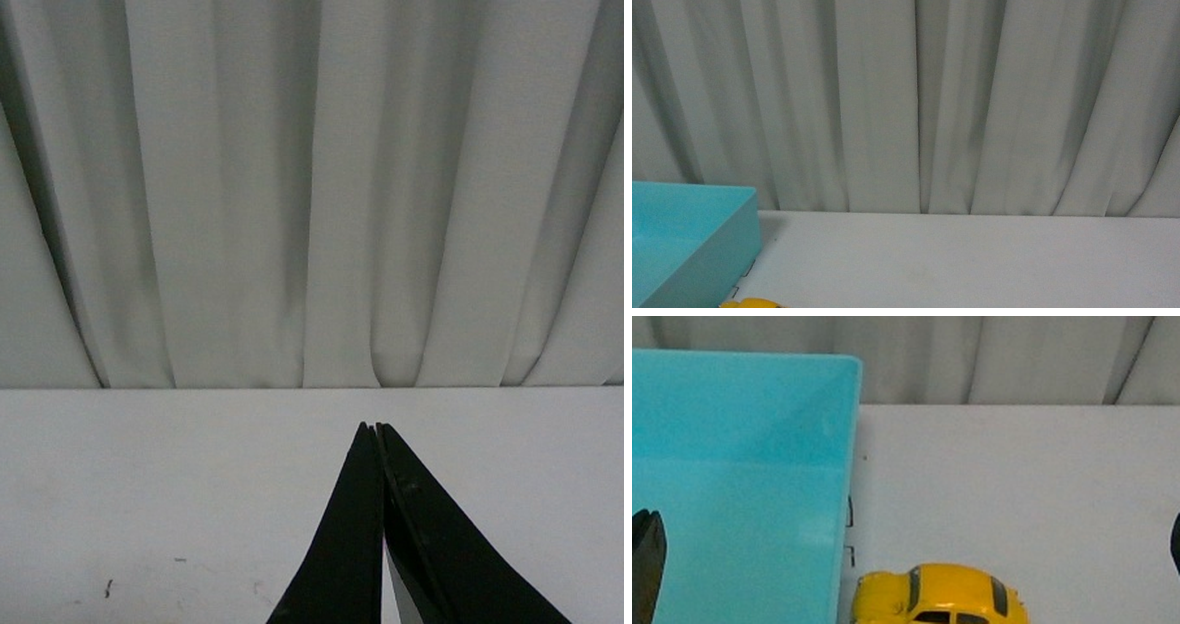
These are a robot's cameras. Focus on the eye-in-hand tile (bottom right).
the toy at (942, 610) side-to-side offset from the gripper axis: right 4.3 cm
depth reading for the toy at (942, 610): 36.0 cm
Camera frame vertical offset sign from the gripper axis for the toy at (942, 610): down
